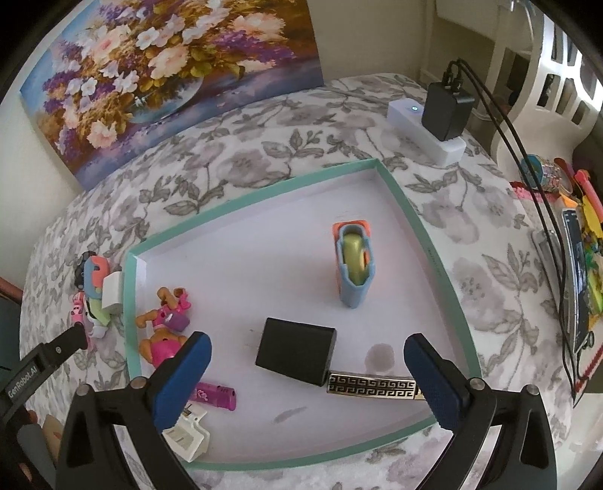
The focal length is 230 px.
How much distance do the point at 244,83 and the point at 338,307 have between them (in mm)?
384

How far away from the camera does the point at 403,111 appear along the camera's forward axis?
0.235 m

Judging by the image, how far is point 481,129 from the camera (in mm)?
255

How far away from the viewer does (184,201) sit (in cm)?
25.9

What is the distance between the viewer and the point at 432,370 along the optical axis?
76mm

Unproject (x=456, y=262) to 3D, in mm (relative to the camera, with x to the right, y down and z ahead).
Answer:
(142, -3, 185)

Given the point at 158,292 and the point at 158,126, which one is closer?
the point at 158,292

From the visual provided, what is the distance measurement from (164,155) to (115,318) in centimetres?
27.9

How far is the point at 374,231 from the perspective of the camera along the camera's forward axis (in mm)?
205

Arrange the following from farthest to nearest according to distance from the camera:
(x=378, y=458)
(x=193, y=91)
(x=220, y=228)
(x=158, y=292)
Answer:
(x=193, y=91), (x=220, y=228), (x=158, y=292), (x=378, y=458)

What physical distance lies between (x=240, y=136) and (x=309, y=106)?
0.118 meters

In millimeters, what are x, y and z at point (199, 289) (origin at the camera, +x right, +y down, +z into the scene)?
(-104, 23, 210)

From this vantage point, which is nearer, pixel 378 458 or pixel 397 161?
pixel 378 458

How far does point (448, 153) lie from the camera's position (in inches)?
8.16

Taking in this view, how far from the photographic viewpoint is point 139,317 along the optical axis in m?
0.172

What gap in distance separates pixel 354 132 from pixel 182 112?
1.015 feet

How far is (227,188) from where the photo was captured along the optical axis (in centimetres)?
25.4

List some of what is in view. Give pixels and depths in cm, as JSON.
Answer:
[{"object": "gold-patterned black bar", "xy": [373, 385], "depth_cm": 14.5}, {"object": "pink lighter", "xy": [215, 396], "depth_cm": 16.1}, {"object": "toy dog", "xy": [162, 332], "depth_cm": 17.1}, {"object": "blue-and-coral tape dispenser", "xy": [354, 264], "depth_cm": 13.1}, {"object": "black plug adapter", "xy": [296, 351], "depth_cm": 15.1}]
